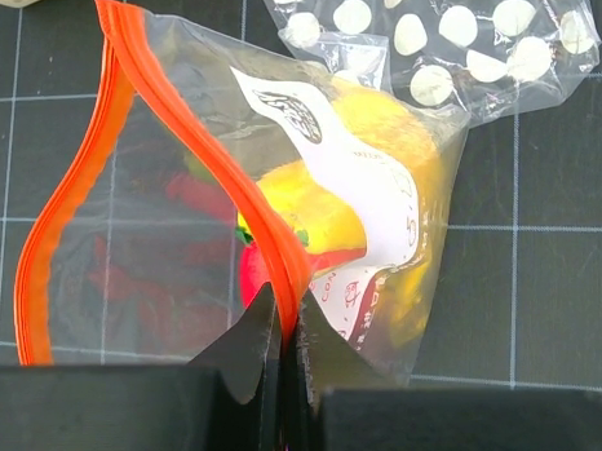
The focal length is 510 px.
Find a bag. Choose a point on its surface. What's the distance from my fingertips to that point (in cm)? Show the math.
Where the fingertips would meet: at (284, 297), depth ≈ 14.9 cm
Bag: at (479, 9), depth ≈ 35.7 cm
Ahead = object depth − fingertip depth = 35.7 − 14.9 = 20.8 cm
Right of the fingertips ≈ 13.5 cm
Down from the fingertips ≈ -17.9 cm
Total distance = √(ahead² + right² + down²) = √(20.8² + 13.5² + (-17.9)²) = 30.6 cm
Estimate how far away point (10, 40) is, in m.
0.454
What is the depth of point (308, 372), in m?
0.083
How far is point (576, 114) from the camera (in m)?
0.351
